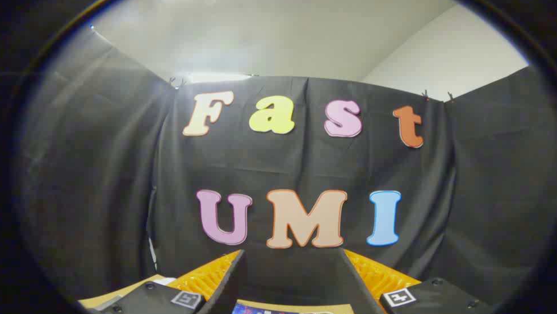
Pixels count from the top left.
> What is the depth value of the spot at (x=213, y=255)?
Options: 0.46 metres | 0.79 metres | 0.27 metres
0.79 metres
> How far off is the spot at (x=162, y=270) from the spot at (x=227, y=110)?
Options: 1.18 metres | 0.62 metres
1.18 metres
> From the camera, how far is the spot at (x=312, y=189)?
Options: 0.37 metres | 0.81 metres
0.81 metres
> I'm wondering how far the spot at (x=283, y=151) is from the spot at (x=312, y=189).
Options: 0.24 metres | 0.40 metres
0.24 metres
